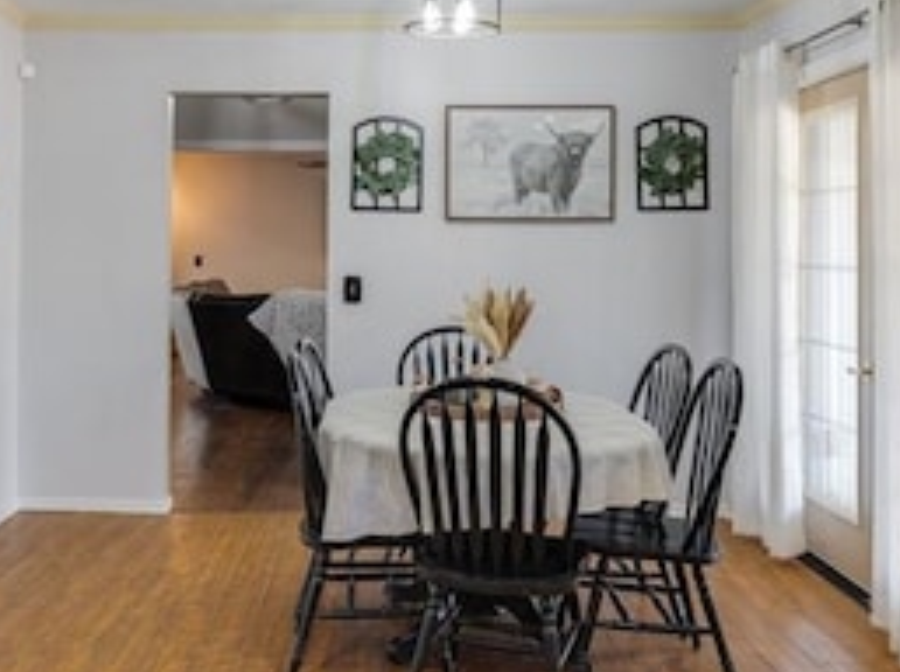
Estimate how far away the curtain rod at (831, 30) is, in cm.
397.9
